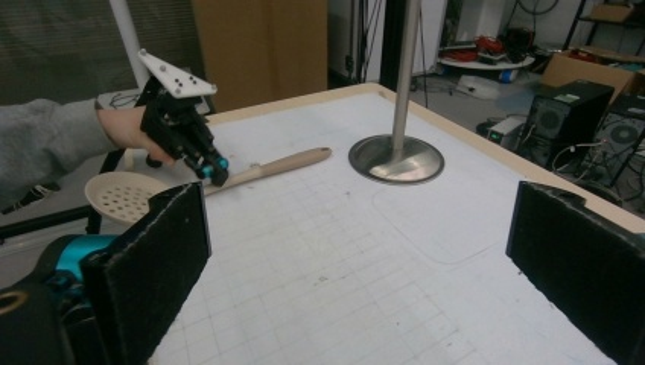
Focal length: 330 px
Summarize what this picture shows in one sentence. A gripper's-eye view of a white table shows a person's hand with a black device at a beige perforated utensil, near a metal pole on a round base, in a cluttered room.
Quick check: how far is the spoon seen at [280, 161] from the surface at [305, 43]? Around 173.0 cm.
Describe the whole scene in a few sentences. A white table with faint grid lines and a light wooden edge fills most of the view, with two black gripper jaws in the foreground. On the left, a person in a grey sleeve holds a black handheld device over a beige slotted spoon, and a metal pole with a round base stands toward the back. Behind the table are a brown panel, black computer-like boxes, a cardboard box and assorted cables.
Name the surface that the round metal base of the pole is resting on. The white tabletop
Depth estimate for the surface at [419, 55], please. Around 245.9 cm.
